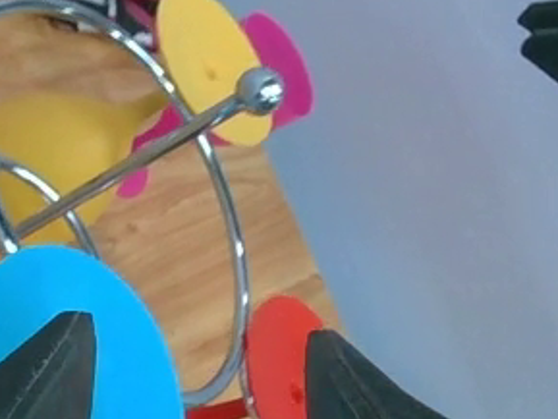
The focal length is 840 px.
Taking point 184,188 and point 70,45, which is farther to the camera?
point 184,188

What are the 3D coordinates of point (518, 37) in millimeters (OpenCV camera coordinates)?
(228, -165, 832)

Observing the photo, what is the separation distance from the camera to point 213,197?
2.532 ft

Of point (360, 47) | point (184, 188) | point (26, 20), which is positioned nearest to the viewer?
point (26, 20)

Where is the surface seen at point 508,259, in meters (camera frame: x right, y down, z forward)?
(0.232, 0.052, 0.877)

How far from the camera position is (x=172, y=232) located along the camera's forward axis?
0.702 meters

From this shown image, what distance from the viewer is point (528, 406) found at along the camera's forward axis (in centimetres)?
89.8

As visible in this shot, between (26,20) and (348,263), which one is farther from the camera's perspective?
(348,263)

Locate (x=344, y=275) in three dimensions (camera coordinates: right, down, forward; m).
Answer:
(0.071, 0.075, 0.958)

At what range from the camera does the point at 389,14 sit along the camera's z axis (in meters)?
0.880

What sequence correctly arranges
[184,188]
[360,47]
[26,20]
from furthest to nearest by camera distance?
1. [360,47]
2. [184,188]
3. [26,20]

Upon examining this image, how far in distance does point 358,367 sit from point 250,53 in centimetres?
29.3

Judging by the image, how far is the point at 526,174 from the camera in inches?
33.61

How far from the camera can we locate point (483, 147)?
867 mm

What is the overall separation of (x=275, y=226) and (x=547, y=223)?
26.9cm

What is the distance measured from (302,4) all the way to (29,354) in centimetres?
84.1

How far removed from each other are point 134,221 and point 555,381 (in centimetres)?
48.4

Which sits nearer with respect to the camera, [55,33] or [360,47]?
[55,33]

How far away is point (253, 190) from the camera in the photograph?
83.8cm

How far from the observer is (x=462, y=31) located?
0.854 metres

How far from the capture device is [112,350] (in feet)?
0.688

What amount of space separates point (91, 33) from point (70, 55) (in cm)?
2.7

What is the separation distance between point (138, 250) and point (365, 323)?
383 mm
